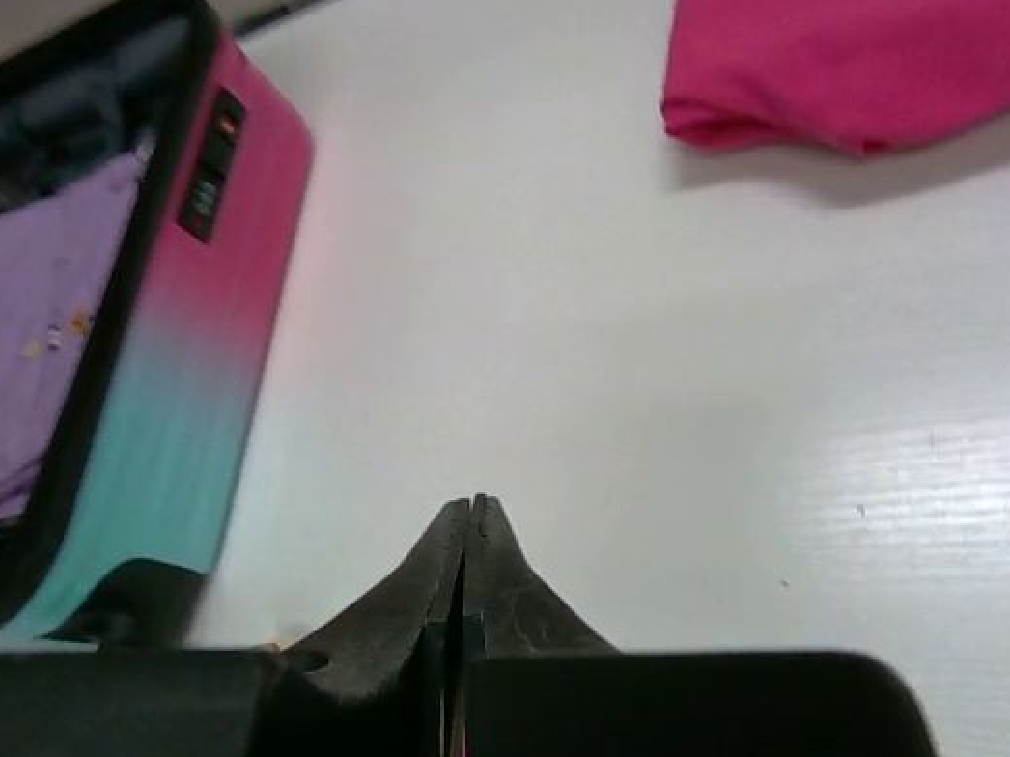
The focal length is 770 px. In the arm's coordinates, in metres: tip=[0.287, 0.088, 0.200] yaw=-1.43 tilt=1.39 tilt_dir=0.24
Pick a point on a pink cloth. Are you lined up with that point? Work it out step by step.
Pink cloth: pixel (850, 49)
Where the gripper would land if lowered vertically: (712, 662)
Offset right in the picture: about 0.103 m
Offset up in the picture: about 0.218 m
Picture right, in the arm's axes = (cos(yaw), sin(yaw)) = (cos(-1.43), sin(-1.43)) = (0.140, -0.990)
Picture up, in the arm's axes = (-sin(yaw), cos(yaw)) = (0.990, 0.140)
Move = offset right * picture right + offset up * picture up = 0.103 * (0.140, -0.990) + 0.218 * (0.990, 0.140) = (0.230, -0.071) m
Target = tip + move = (0.287, 0.088) + (0.230, -0.071) = (0.517, 0.017) m
Distance to move = sqrt(0.230^2 + (-0.071)^2) = 0.241 m
Lined up (within 0.02 m)? 0.241 >= 0.02, so no
